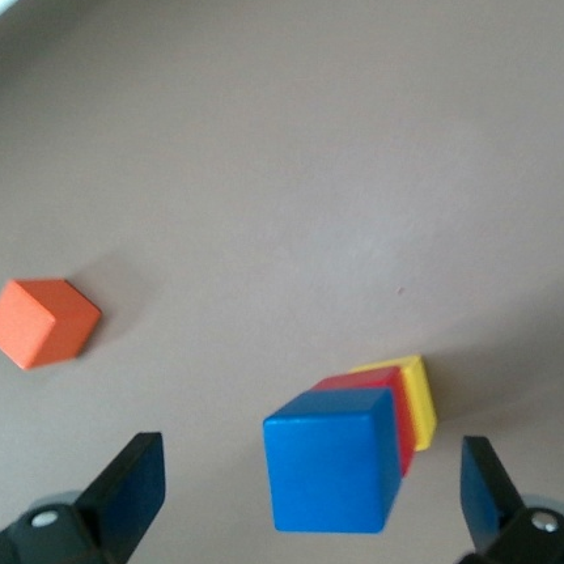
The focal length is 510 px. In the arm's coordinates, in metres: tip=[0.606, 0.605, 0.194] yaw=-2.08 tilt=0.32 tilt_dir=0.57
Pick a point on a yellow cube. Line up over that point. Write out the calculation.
Yellow cube: at (418, 394)
Going straight down, the gripper lands at: (351, 418)
Offset right in the image: about 0.010 m
Offset up in the image: about -0.013 m (measured parallel to the ground, though from here the point appears above the landing spot)
Image right, in the arm's axes = (cos(yaw), sin(yaw)) = (cos(-2.08), sin(-2.08)) = (-0.487, -0.873)
Image up, in the arm's axes = (-sin(yaw), cos(yaw)) = (0.873, -0.487)
Move = offset right * image right + offset up * image up = 0.010 * (-0.487, -0.873) + (-0.013) * (0.873, -0.487) = (-0.016, -0.002) m
Goal = tip + move = (0.606, 0.605) + (-0.016, -0.002) = (0.590, 0.603) m
Distance to move = sqrt((-0.016)^2 + (-0.002)^2) = 0.016 m
Lined up already (within 0.02 m)? 0.016 < 0.02, so yes
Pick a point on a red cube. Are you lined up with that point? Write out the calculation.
Red cube: at (380, 381)
Going straight down, the gripper lands at: (351, 418)
Offset right in the image: about -0.003 m
Offset up in the image: about 0.003 m
Image right, in the arm's axes = (cos(yaw), sin(yaw)) = (cos(-2.08), sin(-2.08)) = (-0.487, -0.873)
Image up, in the arm's axes = (-sin(yaw), cos(yaw)) = (0.873, -0.487)
Move = offset right * image right + offset up * image up = -0.003 * (-0.487, -0.873) + 0.003 * (0.873, -0.487) = (0.004, 0.001) m
Goal = tip + move = (0.606, 0.605) + (0.004, 0.001) = (0.610, 0.606) m
Distance to move = sqrt(0.004^2 + 0.001^2) = 0.004 m
Lined up (within 0.02 m)? 0.004 < 0.02, so yes
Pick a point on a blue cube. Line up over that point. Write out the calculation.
Blue cube: at (329, 457)
Going straight down, the gripper lands at: (351, 418)
Offset right in the image: about -0.010 m
Offset up in the image: about -0.016 m
Image right, in the arm's axes = (cos(yaw), sin(yaw)) = (cos(-2.08), sin(-2.08)) = (-0.487, -0.873)
Image up, in the arm's axes = (-sin(yaw), cos(yaw)) = (0.873, -0.487)
Move = offset right * image right + offset up * image up = -0.010 * (-0.487, -0.873) + (-0.016) * (0.873, -0.487) = (-0.009, 0.017) m
Goal = tip + move = (0.606, 0.605) + (-0.009, 0.017) = (0.597, 0.622) m
Distance to move = sqrt((-0.009)^2 + 0.017^2) = 0.019 m
Lined up already (within 0.02 m)? 0.019 < 0.02, so yes
